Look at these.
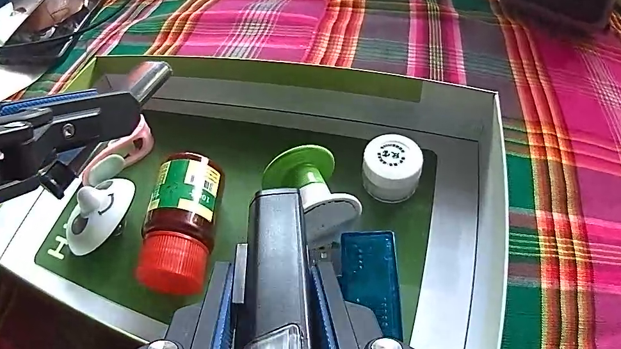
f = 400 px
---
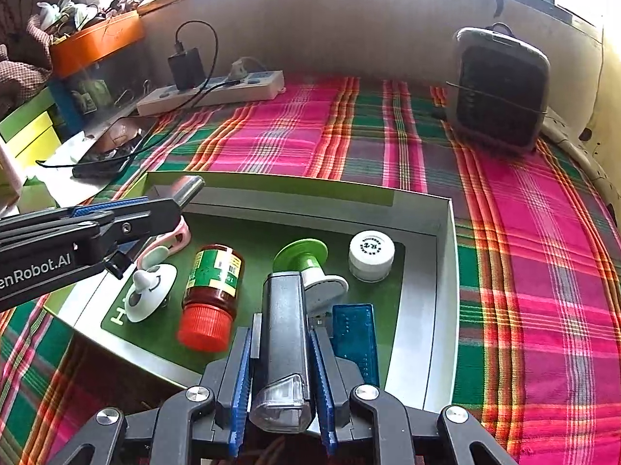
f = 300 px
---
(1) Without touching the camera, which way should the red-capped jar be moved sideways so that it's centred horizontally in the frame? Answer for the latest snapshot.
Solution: Right.
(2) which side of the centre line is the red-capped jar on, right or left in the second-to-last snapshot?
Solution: Left.
